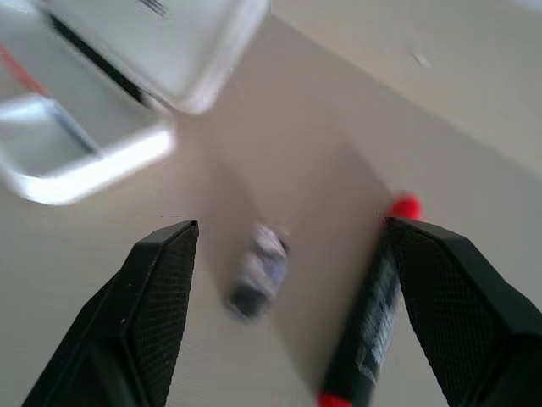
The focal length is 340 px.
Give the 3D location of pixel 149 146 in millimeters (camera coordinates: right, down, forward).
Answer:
(-68, -34, 197)

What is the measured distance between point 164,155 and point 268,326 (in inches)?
4.68

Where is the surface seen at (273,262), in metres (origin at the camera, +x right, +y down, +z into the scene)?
(0.004, 0.031, 0.176)

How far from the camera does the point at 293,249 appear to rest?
0.18 m

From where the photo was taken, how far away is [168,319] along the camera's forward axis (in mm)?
74

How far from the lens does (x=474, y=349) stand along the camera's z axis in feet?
0.20

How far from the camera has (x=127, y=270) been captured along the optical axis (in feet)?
0.22

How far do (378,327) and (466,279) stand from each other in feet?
0.35

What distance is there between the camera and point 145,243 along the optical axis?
0.254 ft

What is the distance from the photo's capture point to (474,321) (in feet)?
0.20

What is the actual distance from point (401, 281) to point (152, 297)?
0.07 meters

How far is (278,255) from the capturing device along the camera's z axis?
0.586ft

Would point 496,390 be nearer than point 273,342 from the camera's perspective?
Yes

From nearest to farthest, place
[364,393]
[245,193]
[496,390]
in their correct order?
[496,390] → [364,393] → [245,193]

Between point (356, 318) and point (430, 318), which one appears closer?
point (430, 318)

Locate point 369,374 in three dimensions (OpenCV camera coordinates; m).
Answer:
(0.046, 0.076, 0.148)

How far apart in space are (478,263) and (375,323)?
0.10 meters

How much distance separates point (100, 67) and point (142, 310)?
0.22 m

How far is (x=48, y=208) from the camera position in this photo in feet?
0.58

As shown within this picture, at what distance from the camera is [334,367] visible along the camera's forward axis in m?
0.15

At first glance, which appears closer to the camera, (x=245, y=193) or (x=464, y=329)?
(x=464, y=329)

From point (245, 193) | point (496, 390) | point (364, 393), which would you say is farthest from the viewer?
point (245, 193)
